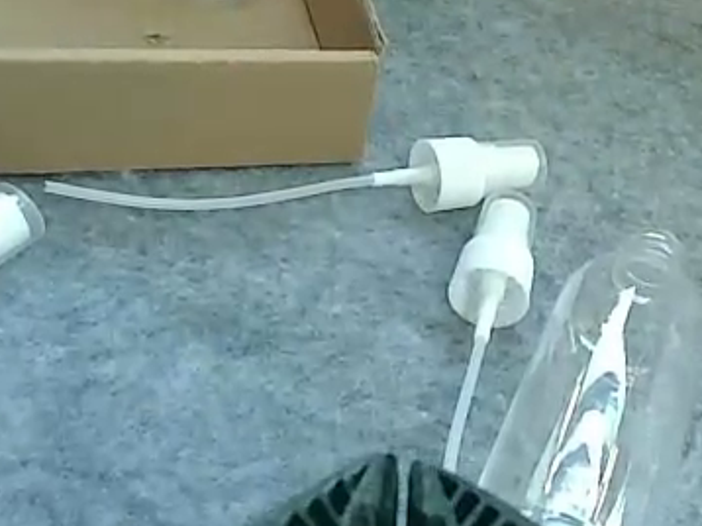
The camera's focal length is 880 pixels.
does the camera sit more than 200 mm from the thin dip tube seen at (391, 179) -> Yes
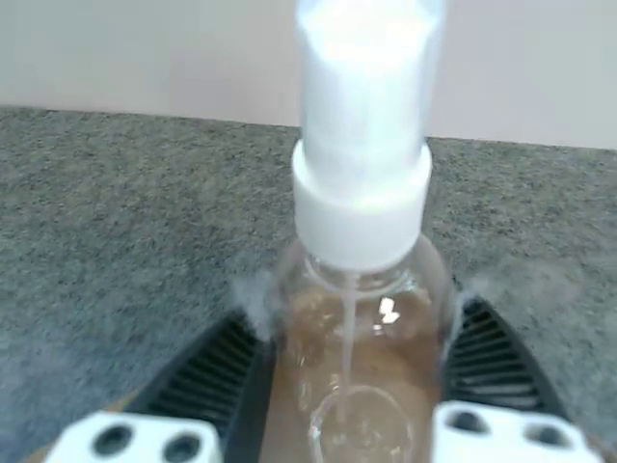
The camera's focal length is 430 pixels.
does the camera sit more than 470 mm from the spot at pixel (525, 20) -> No
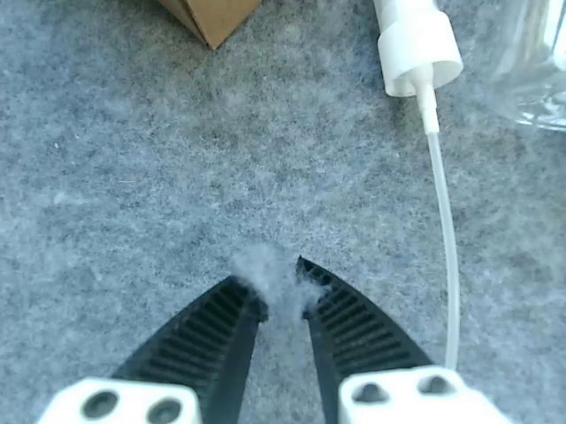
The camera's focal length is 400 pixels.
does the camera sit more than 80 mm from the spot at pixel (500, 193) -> Yes
